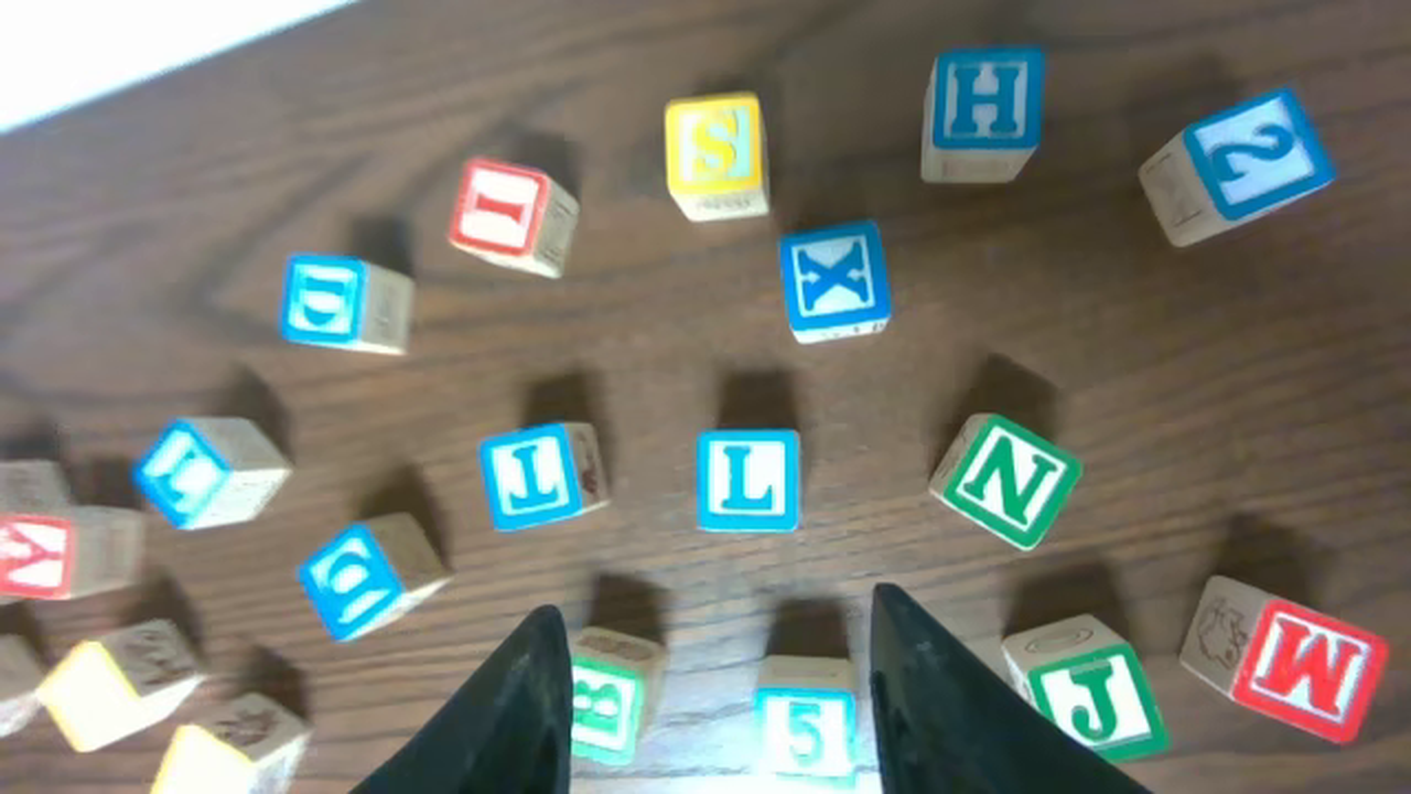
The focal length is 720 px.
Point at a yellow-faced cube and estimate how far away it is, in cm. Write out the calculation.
Location: (717, 173)
Opposite edges: (666, 162), (764, 153)
Size in the image = sqrt((764 - 666)**2 + (162 - 153)**2) = 98 px
Actual size ~ 3.1 cm
Depth = focal length * actual size / size in the image = 720 * 3.1 / 98 = 22.8 cm
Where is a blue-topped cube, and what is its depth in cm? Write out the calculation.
Location: (830, 256)
Opposite edges: (826, 229), (844, 336)
Size in the image = sqrt((844 - 826)**2 + (336 - 229)**2) = 109 px
Actual size ~ 3.3 cm
Depth = focal length * actual size / size in the image = 720 * 3.3 / 109 = 21.8 cm
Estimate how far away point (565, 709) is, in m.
0.089
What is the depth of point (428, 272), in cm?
27.5
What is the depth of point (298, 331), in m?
0.250
